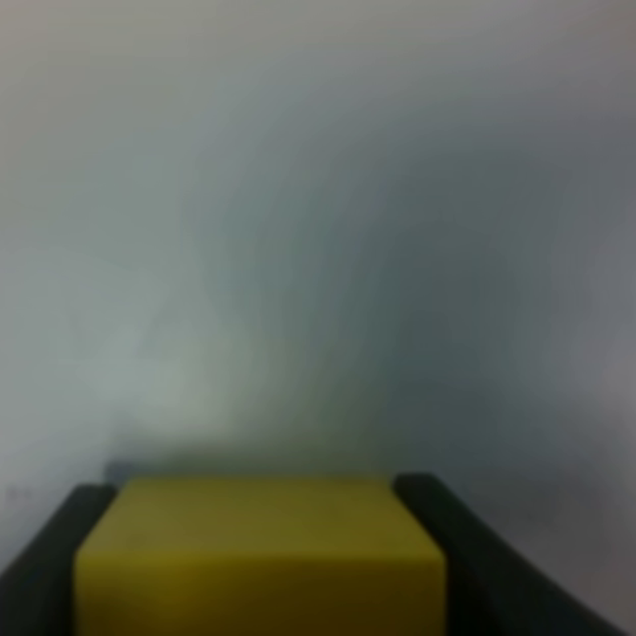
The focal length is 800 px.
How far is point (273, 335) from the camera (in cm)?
13.3
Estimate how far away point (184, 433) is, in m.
0.14
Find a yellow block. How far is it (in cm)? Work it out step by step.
Location: (188, 557)
Edges: (76, 557), (443, 557)
Apparent size = 443 - 76 = 367 px
Physical size ≈ 4.6 cm
Distance = focal length × physical size / apparent size = 800 × 4.6 / 367 = 10.0 cm
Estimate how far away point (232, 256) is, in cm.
13.1
